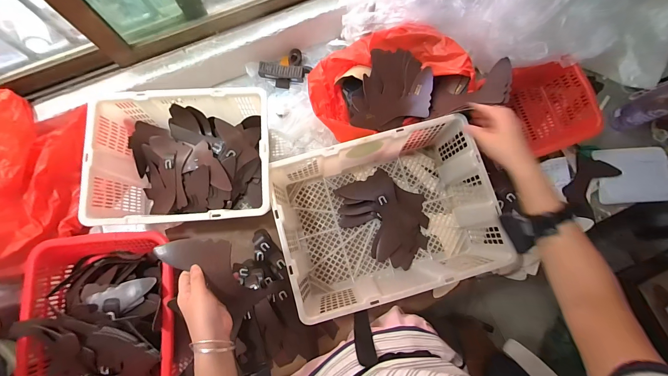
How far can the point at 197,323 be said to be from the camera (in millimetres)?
419

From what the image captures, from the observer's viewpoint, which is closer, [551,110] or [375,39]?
[375,39]

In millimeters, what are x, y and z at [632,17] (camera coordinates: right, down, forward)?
(883, -505, 879)

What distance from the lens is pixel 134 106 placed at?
70.2 centimetres

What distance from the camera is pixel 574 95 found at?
0.804 metres

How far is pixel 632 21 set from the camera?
0.884 m

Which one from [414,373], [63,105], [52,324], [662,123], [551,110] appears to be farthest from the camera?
[662,123]

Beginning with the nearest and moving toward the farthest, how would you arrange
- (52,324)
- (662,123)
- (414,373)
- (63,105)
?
(414,373) → (52,324) → (63,105) → (662,123)

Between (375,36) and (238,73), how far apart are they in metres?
0.390

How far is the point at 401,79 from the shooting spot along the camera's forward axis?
0.771m

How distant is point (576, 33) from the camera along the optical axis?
74.8cm

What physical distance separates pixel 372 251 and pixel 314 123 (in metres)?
0.379

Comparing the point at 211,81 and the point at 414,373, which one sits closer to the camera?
the point at 414,373

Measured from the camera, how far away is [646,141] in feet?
2.845

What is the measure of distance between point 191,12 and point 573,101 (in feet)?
3.350

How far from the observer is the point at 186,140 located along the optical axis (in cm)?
76.2

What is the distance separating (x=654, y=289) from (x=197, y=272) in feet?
4.414

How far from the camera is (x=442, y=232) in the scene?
2.606 feet

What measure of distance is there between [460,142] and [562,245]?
337 mm

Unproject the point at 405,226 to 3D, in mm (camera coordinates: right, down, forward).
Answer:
(187, 101, 778)

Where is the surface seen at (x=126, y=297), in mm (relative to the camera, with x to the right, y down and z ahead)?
(-453, 238, 648)

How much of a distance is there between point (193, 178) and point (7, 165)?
0.395 meters

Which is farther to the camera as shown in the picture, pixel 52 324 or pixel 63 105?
pixel 63 105
